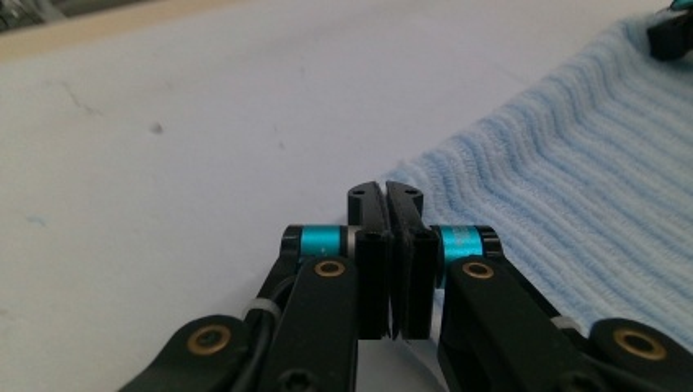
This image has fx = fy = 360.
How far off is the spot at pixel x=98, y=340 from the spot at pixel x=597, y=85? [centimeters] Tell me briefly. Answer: ~26.3 cm
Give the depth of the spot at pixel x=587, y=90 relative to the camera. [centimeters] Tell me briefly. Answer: 19.8 cm or so.
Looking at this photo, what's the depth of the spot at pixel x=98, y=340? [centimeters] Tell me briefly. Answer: The depth is 10.7 cm.
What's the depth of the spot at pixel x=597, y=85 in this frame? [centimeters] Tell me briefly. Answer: I'd say 20.3 cm.
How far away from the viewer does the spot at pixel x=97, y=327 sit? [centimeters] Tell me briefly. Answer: 11.0 cm or so.
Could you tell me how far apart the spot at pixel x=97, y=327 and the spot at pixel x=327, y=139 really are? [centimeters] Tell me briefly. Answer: Roughly 11.4 cm.
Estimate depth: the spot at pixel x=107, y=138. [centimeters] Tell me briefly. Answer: The spot at pixel x=107, y=138 sits about 15.9 cm away.
